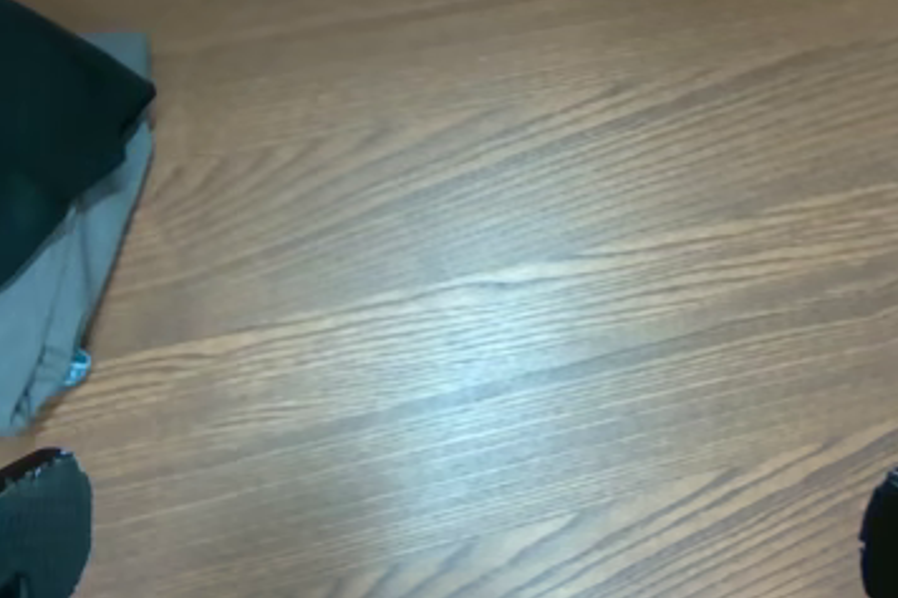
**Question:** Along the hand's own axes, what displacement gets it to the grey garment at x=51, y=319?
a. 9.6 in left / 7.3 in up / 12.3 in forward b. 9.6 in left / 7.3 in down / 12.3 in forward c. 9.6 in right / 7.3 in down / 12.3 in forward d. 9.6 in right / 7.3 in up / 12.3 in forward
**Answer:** b. 9.6 in left / 7.3 in down / 12.3 in forward

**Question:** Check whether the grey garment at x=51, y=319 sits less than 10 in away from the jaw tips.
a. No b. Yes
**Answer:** a. No

